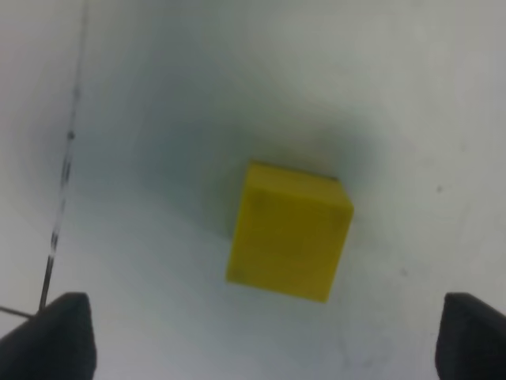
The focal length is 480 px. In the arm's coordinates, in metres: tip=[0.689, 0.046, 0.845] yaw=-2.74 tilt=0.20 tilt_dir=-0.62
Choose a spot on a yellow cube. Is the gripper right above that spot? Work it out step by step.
Yellow cube: pixel (289, 233)
Going straight down, the gripper lands at: (277, 266)
Error right in the picture: about 0.004 m
Error up in the picture: about 0.011 m
Picture right, in the arm's axes = (cos(yaw), sin(yaw)) = (cos(-2.74), sin(-2.74)) = (-0.920, -0.391)
Picture up, in the arm's axes = (-sin(yaw), cos(yaw)) = (0.391, -0.920)
Move = error right * picture right + error up * picture up = 0.004 * (-0.920, -0.391) + 0.011 * (0.391, -0.920) = (0.001, -0.012) m
Goal = tip + move = (0.689, 0.046) + (0.001, -0.012) = (0.690, 0.034) m
Distance to move = sqrt(0.001^2 + (-0.012)^2) = 0.012 m
Lined up (within 0.02 m)? 0.012 < 0.02, so yes
